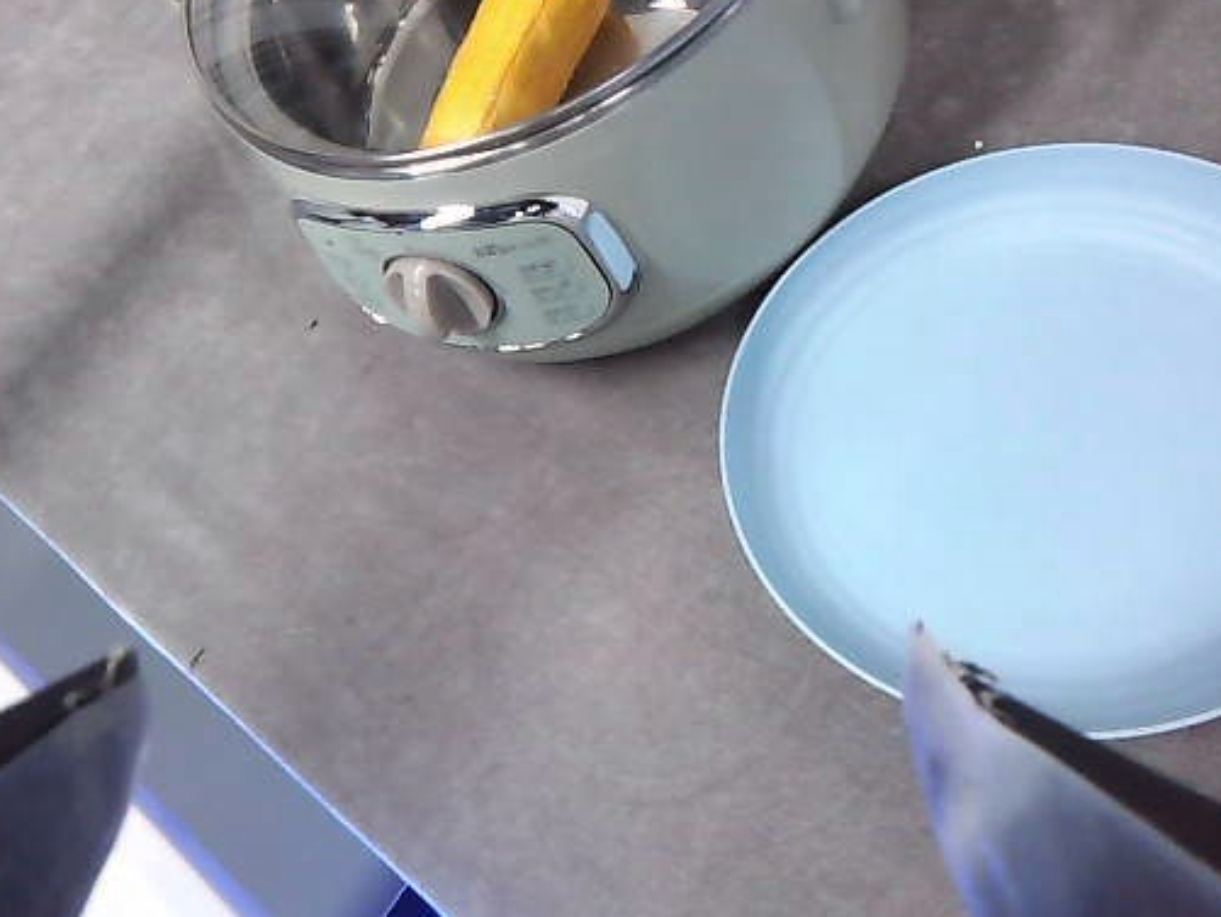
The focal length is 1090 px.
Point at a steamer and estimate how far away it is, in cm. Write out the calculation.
Position in the image: (713, 181)
Edges: (227, 125), (884, 125)
Size in pixels = 884 − 227 = 657 px
Real size ≈ 22.8 cm
Distance from the camera = focal length × real size / size in pixels = 1090 × 22.8 / 657 = 37.8 cm
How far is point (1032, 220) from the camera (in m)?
0.384
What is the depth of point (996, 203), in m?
0.387
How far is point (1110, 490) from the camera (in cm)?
34.2
